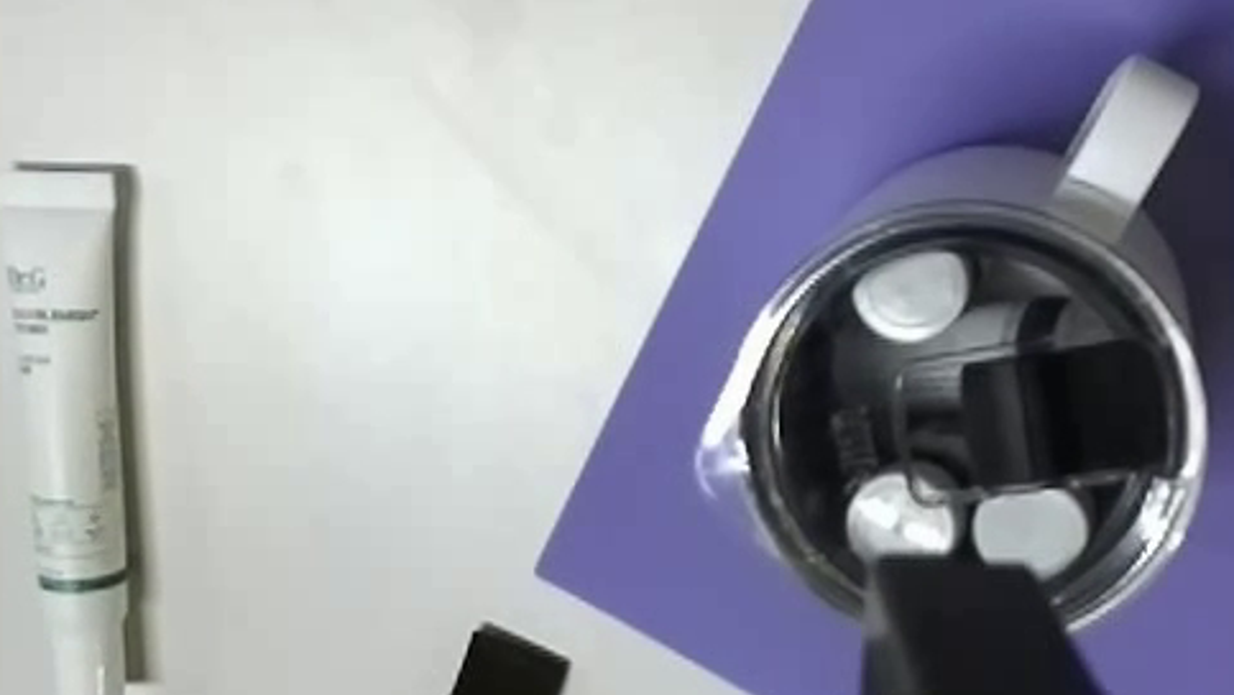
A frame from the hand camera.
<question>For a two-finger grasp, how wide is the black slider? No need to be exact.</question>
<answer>Edge to edge, the black slider spans 24 millimetres.</answer>
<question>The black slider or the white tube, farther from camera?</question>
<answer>In terms of distance to the camera, between the black slider and the white tube the larger belongs to the white tube.</answer>
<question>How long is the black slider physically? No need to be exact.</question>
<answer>At full length, the black slider measures close to 38 millimetres.</answer>
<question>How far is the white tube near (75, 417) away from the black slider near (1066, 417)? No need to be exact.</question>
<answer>Measured in 3D, the distance from the white tube to the black slider is 264 millimetres.</answer>
